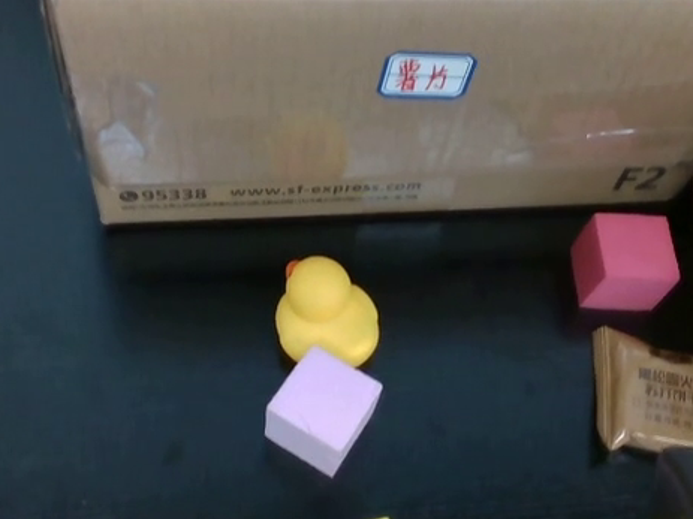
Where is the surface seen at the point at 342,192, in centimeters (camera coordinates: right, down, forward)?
(-0.2, -3.3, 44.6)

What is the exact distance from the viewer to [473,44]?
1.171 ft

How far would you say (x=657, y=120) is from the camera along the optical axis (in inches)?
16.13

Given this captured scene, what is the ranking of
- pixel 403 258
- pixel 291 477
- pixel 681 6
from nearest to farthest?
1. pixel 681 6
2. pixel 291 477
3. pixel 403 258

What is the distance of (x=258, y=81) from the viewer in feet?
1.218

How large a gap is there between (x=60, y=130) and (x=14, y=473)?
18.7cm

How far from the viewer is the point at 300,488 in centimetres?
39.7

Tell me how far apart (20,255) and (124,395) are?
92 mm

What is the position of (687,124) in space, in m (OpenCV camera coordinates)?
(0.157, -0.062, 0.416)

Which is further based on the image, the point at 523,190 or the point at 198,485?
the point at 523,190

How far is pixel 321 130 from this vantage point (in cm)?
40.0

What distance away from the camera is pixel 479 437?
16.54 inches

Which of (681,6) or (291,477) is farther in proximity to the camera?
(291,477)

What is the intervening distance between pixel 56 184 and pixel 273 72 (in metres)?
0.160

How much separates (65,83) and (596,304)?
27.7 cm

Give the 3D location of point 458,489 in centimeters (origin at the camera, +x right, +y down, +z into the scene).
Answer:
(5.1, 10.4, 40.5)

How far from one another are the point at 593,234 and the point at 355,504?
185 mm

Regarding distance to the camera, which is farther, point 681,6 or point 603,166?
point 603,166

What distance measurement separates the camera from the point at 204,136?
0.401 metres

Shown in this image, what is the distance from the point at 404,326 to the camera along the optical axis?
0.448 metres

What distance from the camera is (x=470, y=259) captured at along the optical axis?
18.69 inches

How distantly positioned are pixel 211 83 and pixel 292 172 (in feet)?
0.235

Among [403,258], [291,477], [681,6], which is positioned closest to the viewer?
[681,6]
